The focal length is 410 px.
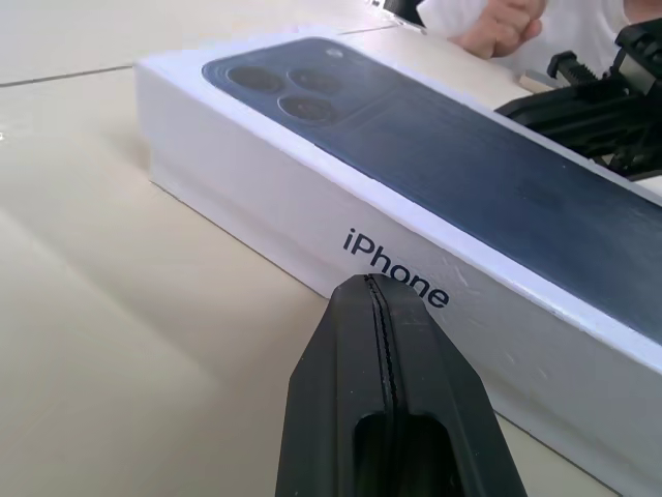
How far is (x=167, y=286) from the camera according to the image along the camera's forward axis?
4.66 inches

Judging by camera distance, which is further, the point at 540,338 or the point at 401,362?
the point at 540,338

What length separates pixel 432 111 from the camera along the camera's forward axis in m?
0.14

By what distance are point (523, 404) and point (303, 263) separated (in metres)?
0.07

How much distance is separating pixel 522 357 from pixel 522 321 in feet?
0.04

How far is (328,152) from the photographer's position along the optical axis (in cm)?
10.4

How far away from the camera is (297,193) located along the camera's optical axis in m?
0.10

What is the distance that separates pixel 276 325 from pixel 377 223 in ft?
0.15

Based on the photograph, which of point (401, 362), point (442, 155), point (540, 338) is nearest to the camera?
point (401, 362)

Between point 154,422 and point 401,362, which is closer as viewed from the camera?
point 401,362

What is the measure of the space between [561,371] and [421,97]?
0.11 meters

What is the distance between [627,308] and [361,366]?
0.223ft

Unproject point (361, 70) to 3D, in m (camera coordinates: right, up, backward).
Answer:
(0.011, 0.068, -0.154)

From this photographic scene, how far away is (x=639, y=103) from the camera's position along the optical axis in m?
0.16

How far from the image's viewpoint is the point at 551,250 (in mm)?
99

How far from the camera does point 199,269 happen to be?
126mm

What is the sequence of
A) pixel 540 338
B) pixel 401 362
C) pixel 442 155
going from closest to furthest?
1. pixel 401 362
2. pixel 540 338
3. pixel 442 155

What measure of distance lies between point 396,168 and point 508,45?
1.801ft

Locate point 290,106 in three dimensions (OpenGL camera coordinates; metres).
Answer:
(-0.012, 0.041, -0.117)

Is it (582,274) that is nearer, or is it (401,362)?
(401,362)

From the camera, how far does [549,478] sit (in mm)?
105

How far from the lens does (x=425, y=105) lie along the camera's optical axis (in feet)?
0.48

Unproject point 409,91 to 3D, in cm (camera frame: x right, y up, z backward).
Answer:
(2.8, 6.0, -15.3)
